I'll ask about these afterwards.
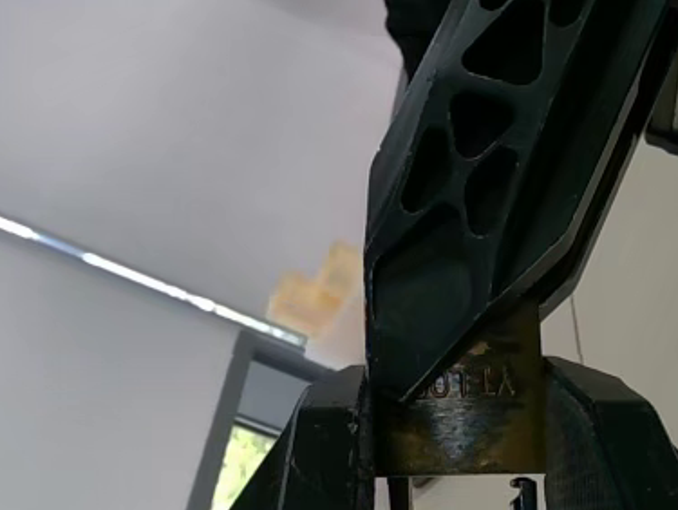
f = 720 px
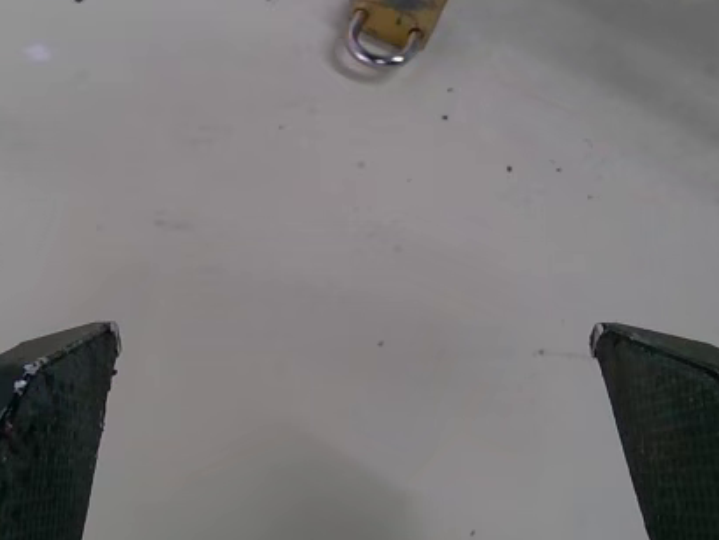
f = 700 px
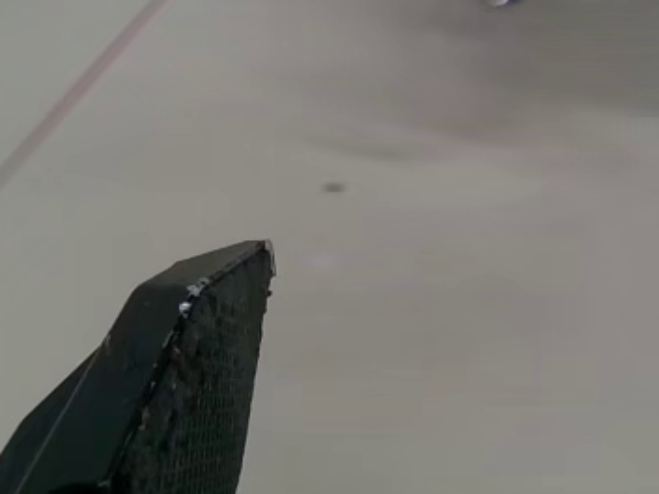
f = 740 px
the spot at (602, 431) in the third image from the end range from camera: 7.0cm
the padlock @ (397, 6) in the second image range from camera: 19.1cm
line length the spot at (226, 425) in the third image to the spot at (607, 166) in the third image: 13.5cm
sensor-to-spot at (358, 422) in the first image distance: 7.6cm
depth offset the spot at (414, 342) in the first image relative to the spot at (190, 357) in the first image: -84.2cm
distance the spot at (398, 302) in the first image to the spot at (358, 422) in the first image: 2.1cm
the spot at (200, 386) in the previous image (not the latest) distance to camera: 12.0cm
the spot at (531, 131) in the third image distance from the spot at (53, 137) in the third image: 13.5cm
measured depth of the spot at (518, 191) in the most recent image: 18.2cm
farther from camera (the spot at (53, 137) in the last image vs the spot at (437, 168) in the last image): the spot at (53, 137) in the last image
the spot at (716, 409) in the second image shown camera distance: 7.8cm
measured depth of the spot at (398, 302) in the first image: 9.2cm
